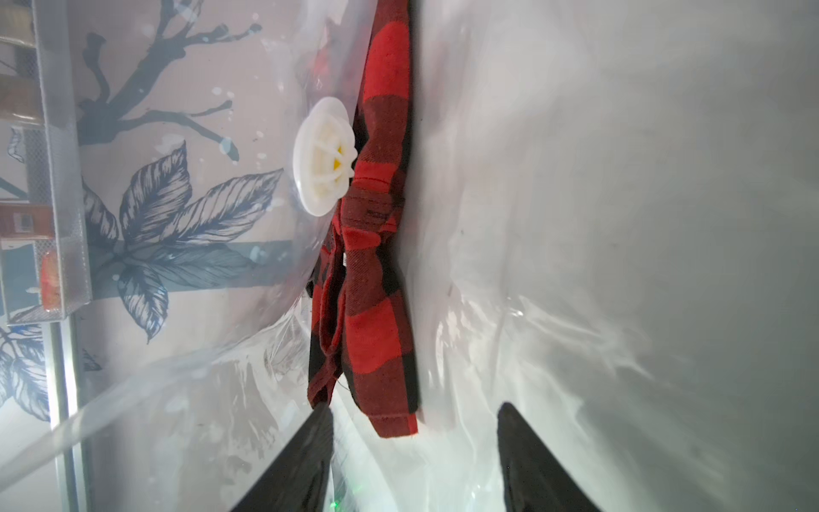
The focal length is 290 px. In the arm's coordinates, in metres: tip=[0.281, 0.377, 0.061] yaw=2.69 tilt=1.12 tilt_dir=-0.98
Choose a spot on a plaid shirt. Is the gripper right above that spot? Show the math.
Plaid shirt: at (376, 310)
Where the gripper would land: (524, 383)
Error right in the image: about -0.109 m
Error up in the image: about 0.014 m
Image right, in the arm's axes = (cos(yaw), sin(yaw)) = (cos(2.69), sin(2.69)) = (-0.900, 0.436)
Image up, in the arm's axes = (-sin(yaw), cos(yaw)) = (-0.436, -0.900)
Move = error right * image right + error up * image up = -0.109 * (-0.900, 0.436) + 0.014 * (-0.436, -0.900) = (0.092, -0.060) m
Goal = tip + move = (0.281, 0.377) + (0.092, -0.060) = (0.373, 0.317) m
Distance to move = sqrt(0.092^2 + (-0.060)^2) = 0.110 m
Lined up (within 0.02 m)? 0.110 >= 0.02, so no
